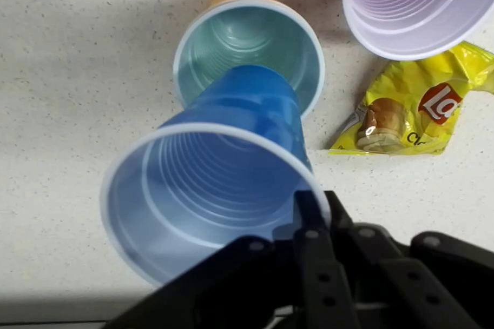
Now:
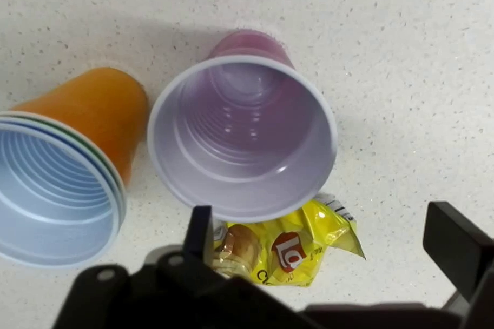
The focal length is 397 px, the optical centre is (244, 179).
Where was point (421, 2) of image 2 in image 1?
out of view
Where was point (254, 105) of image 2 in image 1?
out of view
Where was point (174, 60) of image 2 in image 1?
out of view
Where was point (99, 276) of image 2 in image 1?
on the gripper
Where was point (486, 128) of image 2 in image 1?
out of view
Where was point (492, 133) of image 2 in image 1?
out of view
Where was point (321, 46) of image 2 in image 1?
out of view
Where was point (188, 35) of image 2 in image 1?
out of view
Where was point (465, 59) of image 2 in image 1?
out of view
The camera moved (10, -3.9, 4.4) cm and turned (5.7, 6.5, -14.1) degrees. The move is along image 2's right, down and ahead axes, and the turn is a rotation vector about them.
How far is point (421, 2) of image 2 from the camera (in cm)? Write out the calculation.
Match in image 1: out of view, so can't triangulate
Depth by eye ≈ 25.4 cm
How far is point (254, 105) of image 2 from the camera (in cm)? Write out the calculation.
Match in image 1: out of view, so can't triangulate
Depth by eye ≈ 29.0 cm
